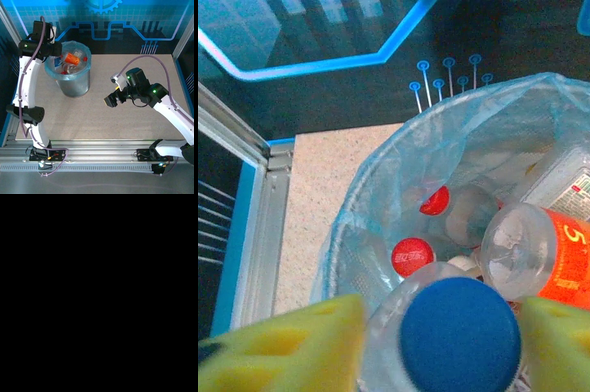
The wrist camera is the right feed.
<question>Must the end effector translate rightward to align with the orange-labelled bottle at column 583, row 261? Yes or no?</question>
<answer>yes</answer>
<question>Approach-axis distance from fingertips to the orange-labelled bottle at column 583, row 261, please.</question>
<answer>7.3 centimeters</answer>
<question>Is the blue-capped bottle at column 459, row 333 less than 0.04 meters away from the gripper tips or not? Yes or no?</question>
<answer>yes</answer>
